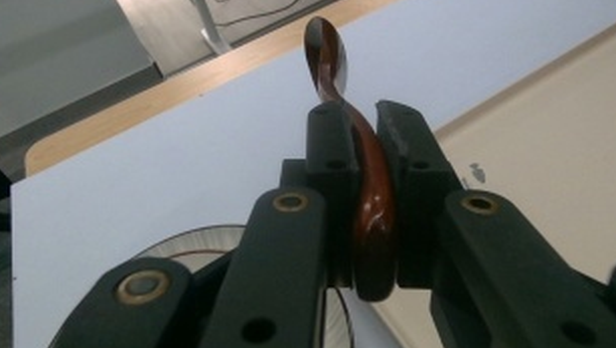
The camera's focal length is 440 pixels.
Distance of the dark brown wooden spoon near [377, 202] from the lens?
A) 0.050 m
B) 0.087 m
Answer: B)
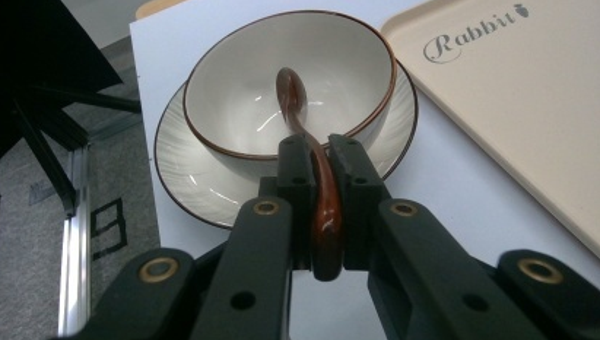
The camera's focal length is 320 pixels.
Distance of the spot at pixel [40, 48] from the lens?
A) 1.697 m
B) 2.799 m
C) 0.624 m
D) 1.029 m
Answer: D)
